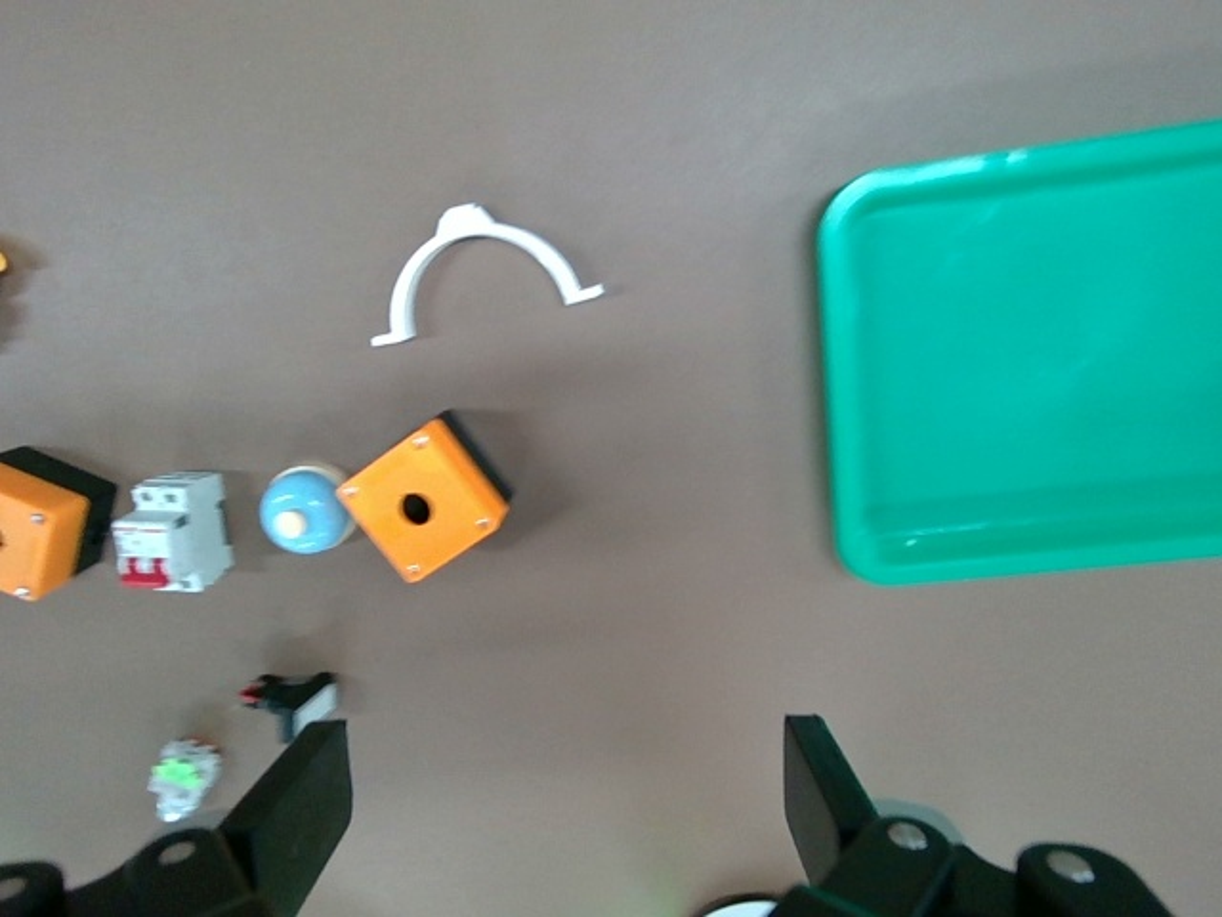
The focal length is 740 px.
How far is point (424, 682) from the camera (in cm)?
57.5
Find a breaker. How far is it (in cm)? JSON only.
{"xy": [172, 545], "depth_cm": 48.3}
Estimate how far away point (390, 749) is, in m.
0.595
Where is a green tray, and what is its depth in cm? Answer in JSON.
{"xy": [1024, 297], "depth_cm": 46.3}
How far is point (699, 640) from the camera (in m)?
0.548
